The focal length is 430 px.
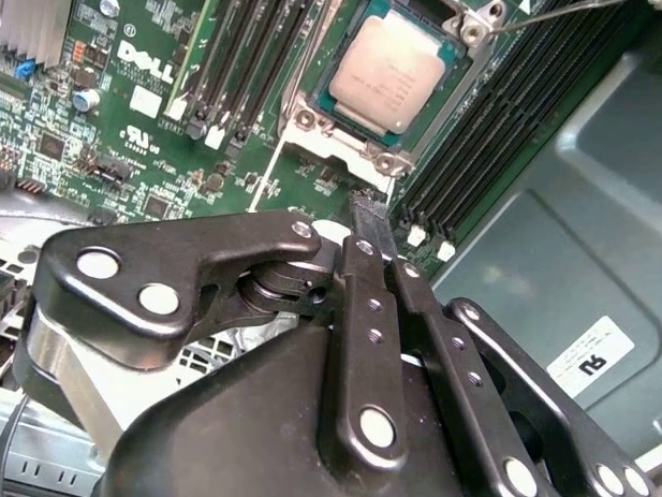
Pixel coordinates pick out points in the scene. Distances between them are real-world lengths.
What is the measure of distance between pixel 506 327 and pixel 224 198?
15.8 centimetres

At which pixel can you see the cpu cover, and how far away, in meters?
(346, 151), 0.211 meters

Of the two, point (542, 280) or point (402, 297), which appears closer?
point (402, 297)

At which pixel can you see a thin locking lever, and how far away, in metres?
(568, 9), 0.148 metres

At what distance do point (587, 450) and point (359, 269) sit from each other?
0.203ft

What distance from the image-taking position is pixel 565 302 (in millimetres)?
169

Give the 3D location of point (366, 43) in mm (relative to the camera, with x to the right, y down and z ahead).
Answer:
(16, -90, 184)

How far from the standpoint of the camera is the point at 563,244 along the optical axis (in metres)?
0.183

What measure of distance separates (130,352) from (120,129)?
0.181 metres

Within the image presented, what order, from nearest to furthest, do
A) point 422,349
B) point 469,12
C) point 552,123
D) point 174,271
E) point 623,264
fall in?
point 174,271 < point 422,349 < point 623,264 < point 469,12 < point 552,123

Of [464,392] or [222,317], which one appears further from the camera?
[222,317]

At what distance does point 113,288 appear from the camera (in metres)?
0.067

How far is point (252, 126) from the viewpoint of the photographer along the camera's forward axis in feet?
0.685

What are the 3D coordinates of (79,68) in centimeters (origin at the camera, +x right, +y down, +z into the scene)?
(-11.8, -8.4, 19.6)

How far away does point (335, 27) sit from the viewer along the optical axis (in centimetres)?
18.7

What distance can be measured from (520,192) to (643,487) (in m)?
0.163

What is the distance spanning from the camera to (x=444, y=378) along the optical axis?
8.5cm

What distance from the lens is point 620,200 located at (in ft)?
0.547

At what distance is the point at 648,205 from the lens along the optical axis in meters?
0.157
